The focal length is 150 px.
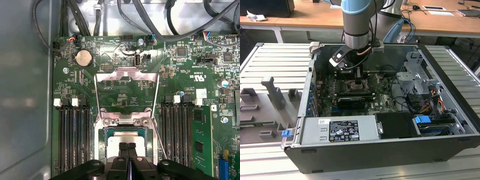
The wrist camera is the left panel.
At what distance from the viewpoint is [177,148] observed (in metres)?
0.18

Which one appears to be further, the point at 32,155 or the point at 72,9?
the point at 72,9

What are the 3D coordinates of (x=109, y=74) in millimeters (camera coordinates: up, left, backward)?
(20, 11, -174)

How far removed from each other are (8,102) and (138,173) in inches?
4.35

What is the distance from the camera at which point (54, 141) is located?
0.18 meters

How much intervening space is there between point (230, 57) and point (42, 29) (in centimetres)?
23.0

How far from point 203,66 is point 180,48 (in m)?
0.04

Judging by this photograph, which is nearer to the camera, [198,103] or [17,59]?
[17,59]

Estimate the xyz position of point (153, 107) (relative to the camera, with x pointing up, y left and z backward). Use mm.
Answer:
(-19, -41, -178)

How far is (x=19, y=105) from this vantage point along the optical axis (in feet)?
0.42

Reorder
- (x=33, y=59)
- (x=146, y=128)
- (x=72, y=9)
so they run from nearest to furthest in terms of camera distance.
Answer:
1. (x=33, y=59)
2. (x=146, y=128)
3. (x=72, y=9)

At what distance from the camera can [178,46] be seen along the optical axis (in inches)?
7.40

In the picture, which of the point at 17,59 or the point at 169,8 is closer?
the point at 17,59

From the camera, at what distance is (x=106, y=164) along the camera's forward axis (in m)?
0.11

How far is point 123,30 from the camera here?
0.670 feet

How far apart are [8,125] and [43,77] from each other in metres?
0.07

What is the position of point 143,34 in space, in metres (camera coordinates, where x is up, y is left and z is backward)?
(0.078, -0.033, -0.203)

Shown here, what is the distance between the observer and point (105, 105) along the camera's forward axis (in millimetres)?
184

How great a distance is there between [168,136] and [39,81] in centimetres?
16.1

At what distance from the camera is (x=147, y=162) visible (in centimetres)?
10.8

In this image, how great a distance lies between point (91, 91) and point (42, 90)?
0.06 meters

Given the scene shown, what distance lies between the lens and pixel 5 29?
114 millimetres

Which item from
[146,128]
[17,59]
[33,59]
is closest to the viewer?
[17,59]
